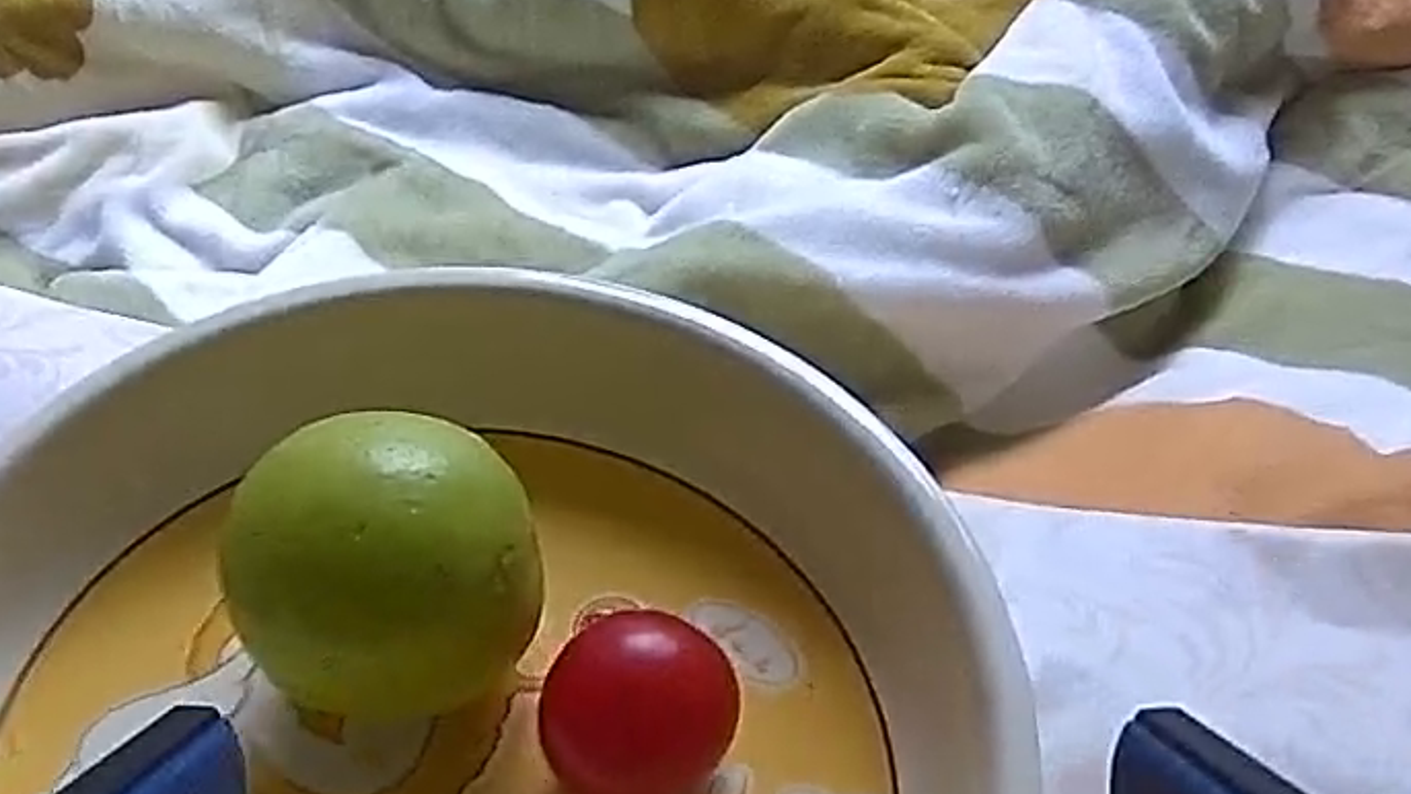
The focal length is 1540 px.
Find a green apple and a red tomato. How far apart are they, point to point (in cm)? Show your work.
Green apple: at (381, 568), depth ≈ 22.6 cm
Red tomato: at (638, 712), depth ≈ 22.9 cm
Offset across the image ≈ 4.4 cm
Depth offset = 22.9 − 22.6 = 0.3 cm
Total distance = √(offset across the image² + depth offset²) = √(4.4² + 0.3²) = 4.4 cm
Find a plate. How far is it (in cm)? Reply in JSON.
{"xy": [978, 667], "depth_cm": 22.3}
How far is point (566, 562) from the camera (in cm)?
27.2
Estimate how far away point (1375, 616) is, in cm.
27.1
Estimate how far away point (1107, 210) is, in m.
0.52
